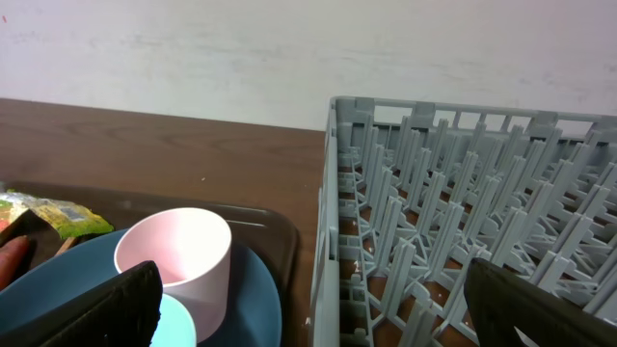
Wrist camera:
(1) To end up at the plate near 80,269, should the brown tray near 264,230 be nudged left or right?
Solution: Left.
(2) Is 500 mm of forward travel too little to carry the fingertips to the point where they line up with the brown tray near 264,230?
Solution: No.
